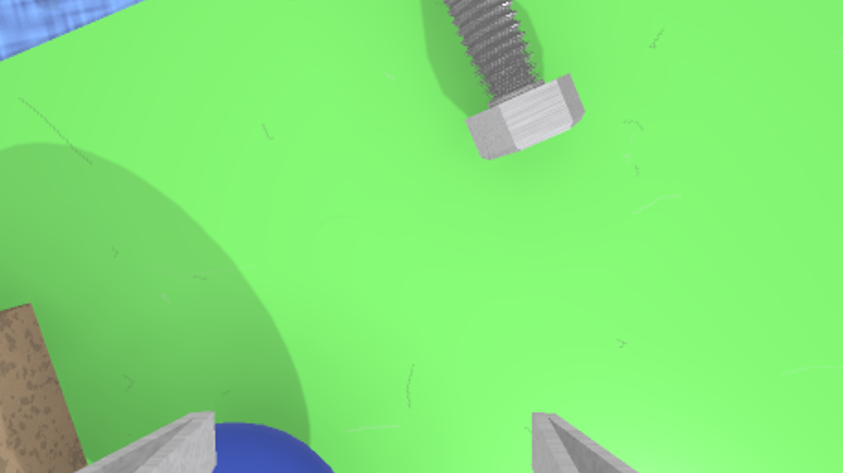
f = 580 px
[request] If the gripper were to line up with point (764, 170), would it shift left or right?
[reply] right
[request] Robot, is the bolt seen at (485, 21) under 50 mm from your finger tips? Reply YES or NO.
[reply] NO.
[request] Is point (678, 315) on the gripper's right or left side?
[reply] right
